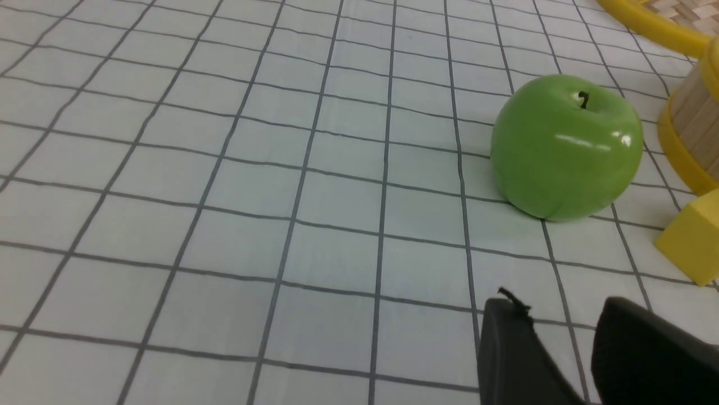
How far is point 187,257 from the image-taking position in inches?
9.58

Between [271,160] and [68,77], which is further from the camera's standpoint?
[68,77]

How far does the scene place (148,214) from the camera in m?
0.258

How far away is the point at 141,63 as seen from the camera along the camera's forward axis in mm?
350

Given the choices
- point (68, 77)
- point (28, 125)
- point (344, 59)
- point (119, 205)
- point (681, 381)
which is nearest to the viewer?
point (681, 381)

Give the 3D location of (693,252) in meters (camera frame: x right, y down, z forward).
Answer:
(0.182, 0.024, 0.280)

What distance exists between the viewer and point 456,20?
473 millimetres

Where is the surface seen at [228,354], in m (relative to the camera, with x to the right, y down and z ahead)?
(-0.056, 0.061, 0.212)

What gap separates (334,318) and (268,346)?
0.106ft

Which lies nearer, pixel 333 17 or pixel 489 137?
pixel 489 137

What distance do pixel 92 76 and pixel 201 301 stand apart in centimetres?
19.5

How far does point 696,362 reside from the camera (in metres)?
0.090

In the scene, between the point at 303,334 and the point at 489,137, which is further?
the point at 489,137

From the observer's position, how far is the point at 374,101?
0.360 m

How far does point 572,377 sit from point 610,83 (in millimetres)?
298

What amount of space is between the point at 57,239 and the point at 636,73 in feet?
1.527

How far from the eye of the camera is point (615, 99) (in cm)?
27.8

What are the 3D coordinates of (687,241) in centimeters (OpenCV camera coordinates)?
(17.9, 1.8, 28.2)

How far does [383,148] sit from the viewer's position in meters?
0.325

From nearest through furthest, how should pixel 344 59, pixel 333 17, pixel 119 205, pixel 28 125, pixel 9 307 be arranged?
pixel 9 307 → pixel 119 205 → pixel 28 125 → pixel 344 59 → pixel 333 17

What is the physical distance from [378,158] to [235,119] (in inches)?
3.72

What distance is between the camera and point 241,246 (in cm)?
25.3

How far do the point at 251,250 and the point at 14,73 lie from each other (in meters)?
0.209
